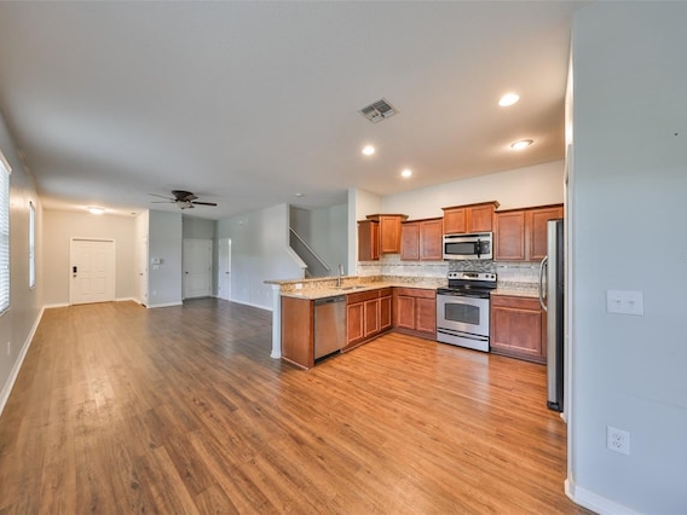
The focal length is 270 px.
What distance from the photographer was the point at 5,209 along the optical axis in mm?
2825

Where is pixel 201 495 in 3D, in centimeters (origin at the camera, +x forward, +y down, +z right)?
(155, 139, -83)

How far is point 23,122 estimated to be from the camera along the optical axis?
8.73 feet

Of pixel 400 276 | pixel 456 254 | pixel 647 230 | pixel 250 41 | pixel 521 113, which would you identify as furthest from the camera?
pixel 400 276

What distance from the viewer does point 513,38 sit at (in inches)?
68.4

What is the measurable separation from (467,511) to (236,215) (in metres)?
8.54

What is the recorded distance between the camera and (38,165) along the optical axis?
12.6 feet

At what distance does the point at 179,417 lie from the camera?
230cm

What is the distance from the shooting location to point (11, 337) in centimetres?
295

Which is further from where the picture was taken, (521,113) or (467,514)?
(521,113)

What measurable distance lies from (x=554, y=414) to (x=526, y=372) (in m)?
0.90

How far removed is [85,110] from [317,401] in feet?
11.5

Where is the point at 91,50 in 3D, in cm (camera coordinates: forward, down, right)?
(174, -137, -167)

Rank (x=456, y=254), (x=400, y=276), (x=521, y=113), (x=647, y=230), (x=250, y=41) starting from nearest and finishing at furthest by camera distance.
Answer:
(x=647, y=230), (x=250, y=41), (x=521, y=113), (x=456, y=254), (x=400, y=276)

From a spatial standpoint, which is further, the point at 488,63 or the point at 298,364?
the point at 298,364

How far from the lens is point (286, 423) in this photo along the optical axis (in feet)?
7.38

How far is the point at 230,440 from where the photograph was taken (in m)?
2.03

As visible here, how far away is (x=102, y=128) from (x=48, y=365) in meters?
3.06

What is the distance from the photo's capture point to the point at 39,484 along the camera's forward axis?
161cm

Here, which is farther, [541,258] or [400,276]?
[400,276]

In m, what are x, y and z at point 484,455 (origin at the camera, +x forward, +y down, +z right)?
(1.93, 1.39, 0.98)

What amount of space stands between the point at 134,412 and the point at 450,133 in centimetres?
414

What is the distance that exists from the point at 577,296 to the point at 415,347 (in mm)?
2800
